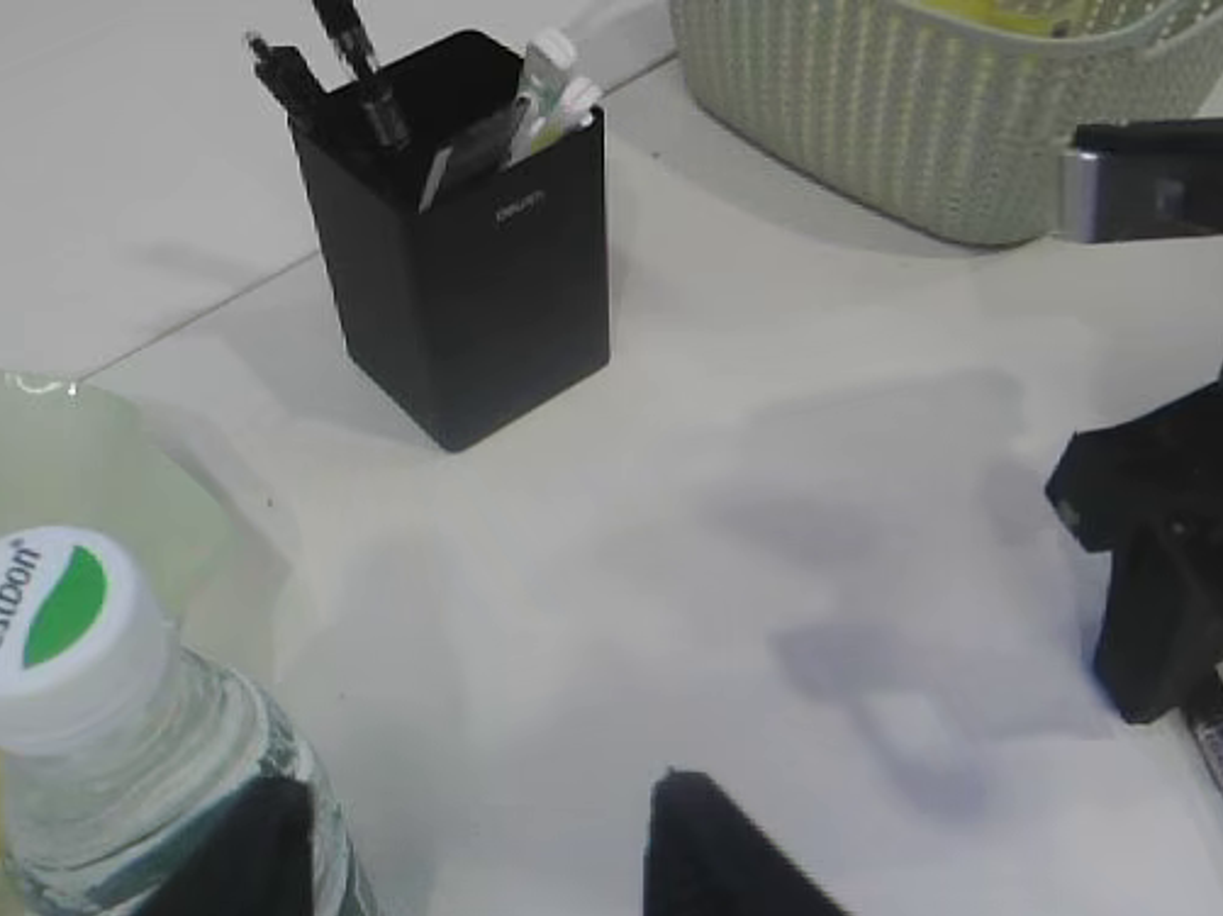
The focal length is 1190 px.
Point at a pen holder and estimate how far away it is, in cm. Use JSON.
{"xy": [471, 298], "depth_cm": 38.3}
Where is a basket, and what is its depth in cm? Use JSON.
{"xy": [936, 115], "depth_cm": 42.0}
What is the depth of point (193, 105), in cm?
59.8
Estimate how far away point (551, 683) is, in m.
0.365
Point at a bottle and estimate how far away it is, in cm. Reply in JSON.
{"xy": [120, 732], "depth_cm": 18.2}
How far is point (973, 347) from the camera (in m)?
0.431
